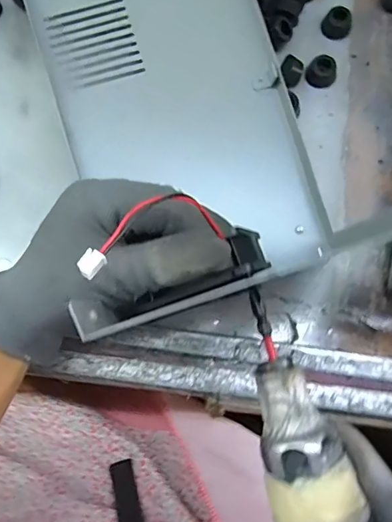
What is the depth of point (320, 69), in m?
0.343
